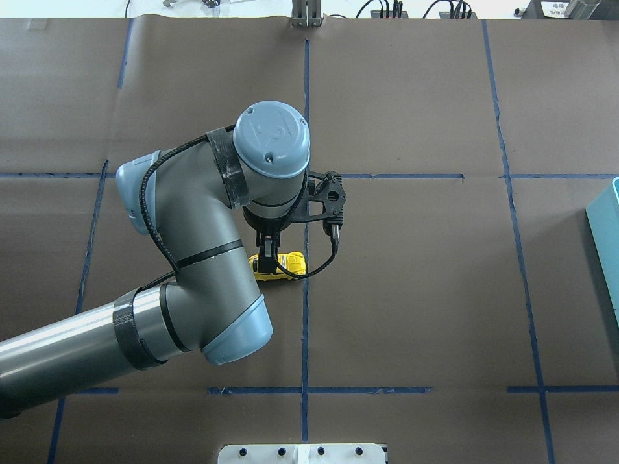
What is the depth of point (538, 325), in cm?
79.6
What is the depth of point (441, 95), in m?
0.974
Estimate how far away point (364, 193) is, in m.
0.890
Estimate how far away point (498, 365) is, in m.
0.773
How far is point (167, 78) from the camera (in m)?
0.978
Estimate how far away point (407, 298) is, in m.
0.816
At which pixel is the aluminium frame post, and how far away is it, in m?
(305, 12), 0.992 m
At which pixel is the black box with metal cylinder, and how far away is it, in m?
(554, 8), 1.098 m
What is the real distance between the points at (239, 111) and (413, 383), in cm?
62.8
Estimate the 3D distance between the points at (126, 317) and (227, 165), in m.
0.177
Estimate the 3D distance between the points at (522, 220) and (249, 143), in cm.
63.0
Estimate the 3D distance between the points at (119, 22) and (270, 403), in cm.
89.0
